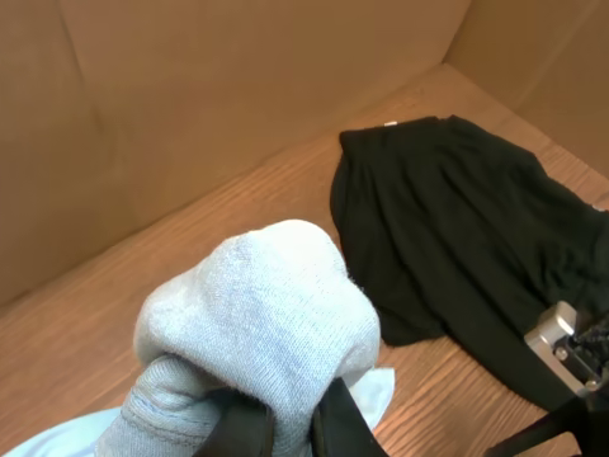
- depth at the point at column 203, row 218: 574 mm
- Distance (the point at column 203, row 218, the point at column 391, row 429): 529 mm
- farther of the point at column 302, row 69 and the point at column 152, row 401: the point at column 302, row 69
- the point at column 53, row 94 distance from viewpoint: 327 mm
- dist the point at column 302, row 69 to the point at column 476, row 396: 457 mm
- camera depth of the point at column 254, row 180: 620 mm
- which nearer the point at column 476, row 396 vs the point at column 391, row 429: the point at column 391, row 429
